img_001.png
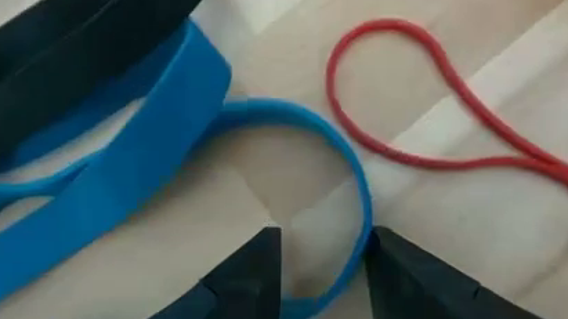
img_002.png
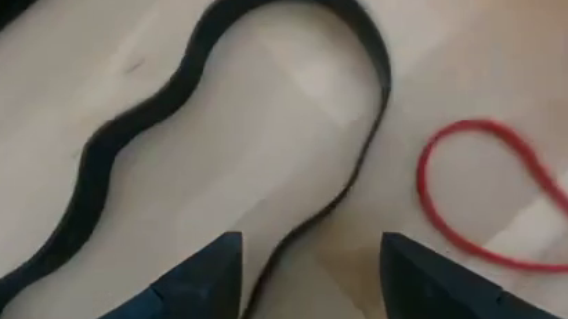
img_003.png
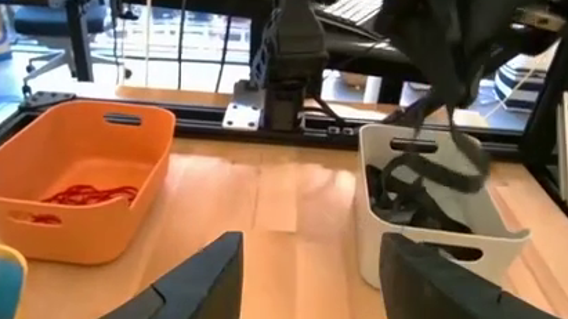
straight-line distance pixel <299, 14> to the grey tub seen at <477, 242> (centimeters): 34.5
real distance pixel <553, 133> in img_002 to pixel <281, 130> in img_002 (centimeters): 7.2
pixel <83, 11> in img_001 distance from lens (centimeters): 12.7
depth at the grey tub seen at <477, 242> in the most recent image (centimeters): 36.6
